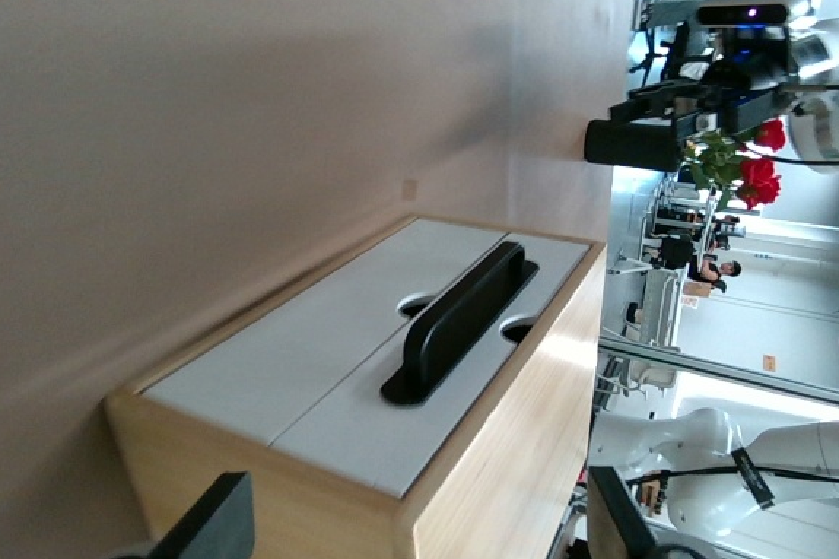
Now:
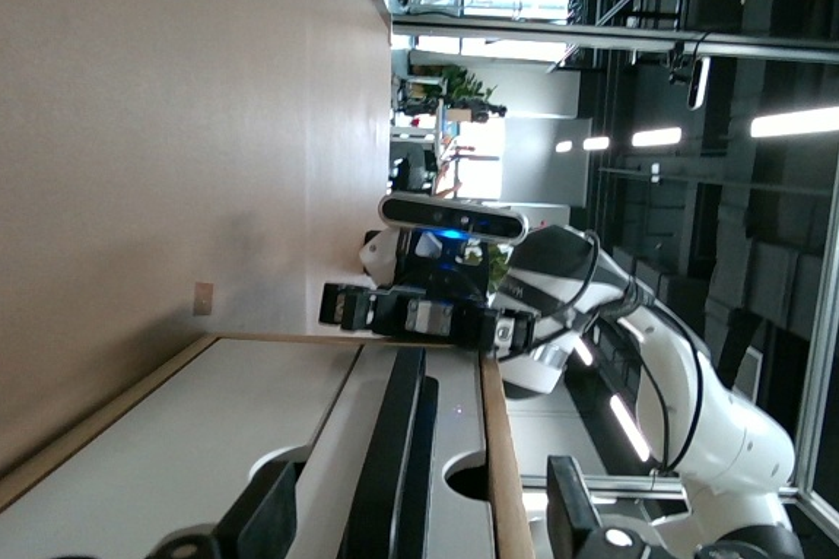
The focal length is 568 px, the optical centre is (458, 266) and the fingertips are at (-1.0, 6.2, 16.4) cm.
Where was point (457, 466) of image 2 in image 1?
[515, 323]
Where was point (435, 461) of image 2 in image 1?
[500, 318]
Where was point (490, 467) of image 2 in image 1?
[534, 326]
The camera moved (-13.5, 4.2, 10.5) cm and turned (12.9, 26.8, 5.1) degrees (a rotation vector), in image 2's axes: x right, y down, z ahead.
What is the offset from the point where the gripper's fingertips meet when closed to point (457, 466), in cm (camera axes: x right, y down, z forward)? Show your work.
In image 1: (515, 323)
Lens distortion: small
Without the rotation = (515, 323) rotated by (-12.9, -26.8, -5.1) degrees = (246, 475)
Shift in x = 246 - 457 = -211 px
Pixels from centre = 246 - 458 = -212 px
Depth = (focal length * move right - pixels from centre * move ahead) / shift = (568 * (-13.5) - (-212) * 10.5) / (-211) = (-7668 - (-2226)) / (-211) = -5442 / (-211) = 25.8 cm
Right of the camera = (x - centre x) * depth / focal length = (457 - 458) * 25.8 / 568 = 0.0 cm
Down from the camera = (y - centre y) * depth / focal length = (466 - 266) * 25.8 / 568 = 9.1 cm
From the fingertips = (right, down, depth) - fingertips = (0.0, 9.1, 25.8) - (-1.0, 6.2, 16.4) = (1.0, 2.9, 9.4) cm
Would the fingertips close on that exact spot? no
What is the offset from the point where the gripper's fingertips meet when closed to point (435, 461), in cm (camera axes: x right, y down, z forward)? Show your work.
In image 1: (500, 318)
Lens distortion: small
Without the rotation = (500, 318) rotated by (-12.9, -26.8, -5.1) degrees = (228, 473)
Shift in x = 228 - 435 = -207 px
Pixels from centre = 228 - 458 = -230 px
Depth = (focal length * move right - pixels from centre * move ahead) / shift = (568 * (-13.5) - (-230) * 10.5) / (-207) = (-7668 - (-2415)) / (-207) = -5253 / (-207) = 25.4 cm
Right of the camera = (x - centre x) * depth / focal length = (435 - 458) * 25.4 / 568 = -1.0 cm
Down from the camera = (y - centre y) * depth / focal length = (461 - 266) * 25.4 / 568 = 8.7 cm
From the fingertips = (right, down, depth) - fingertips = (-1.0, 8.7, 25.4) - (-1.0, 6.2, 16.4) = (0.0, 2.5, 9.0) cm
Would the fingertips close on that exact spot? no
